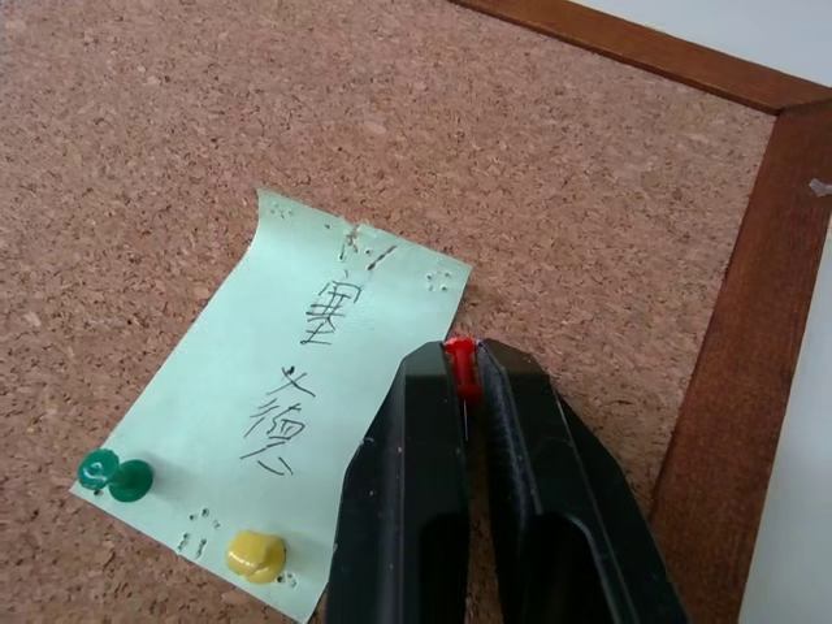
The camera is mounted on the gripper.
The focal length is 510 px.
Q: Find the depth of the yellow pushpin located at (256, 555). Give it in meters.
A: Around 0.086 meters
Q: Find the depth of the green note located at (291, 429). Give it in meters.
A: Around 0.099 meters
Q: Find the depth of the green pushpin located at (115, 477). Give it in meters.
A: Around 0.086 meters
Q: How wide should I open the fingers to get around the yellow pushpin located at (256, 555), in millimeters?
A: Around 10 millimeters
